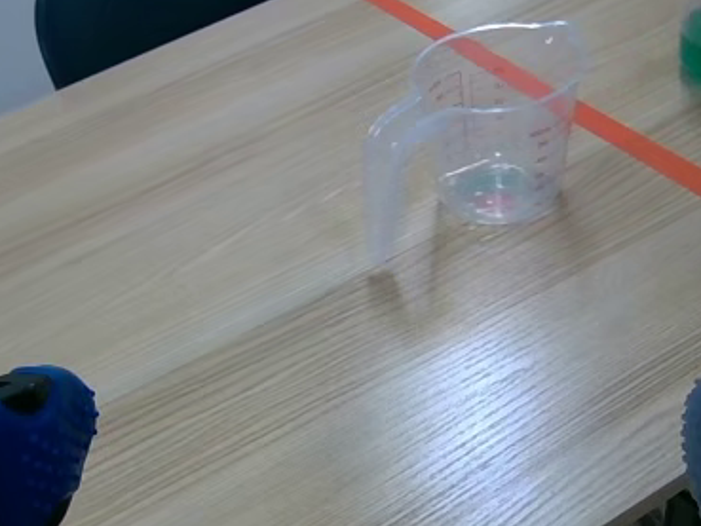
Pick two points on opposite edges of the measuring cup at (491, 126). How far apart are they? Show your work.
Physical span ≈ 11.4 cm
Edges: (366, 164), (575, 101)
Span in pixels = √((575 - 366)² + (164 - 101)²) = 218 px
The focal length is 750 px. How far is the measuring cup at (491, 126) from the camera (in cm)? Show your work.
Depth = focal length × physical span / span in pixels = 750 × 11.4 / 218 = 39.2 cm
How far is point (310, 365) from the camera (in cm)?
39.9
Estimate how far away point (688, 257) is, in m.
0.40
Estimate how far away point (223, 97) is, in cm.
60.0
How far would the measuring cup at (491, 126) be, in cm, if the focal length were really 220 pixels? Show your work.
Depth = focal length × physical span / span in pixels = 220 × 11.4 / 218 = 11.5 cm
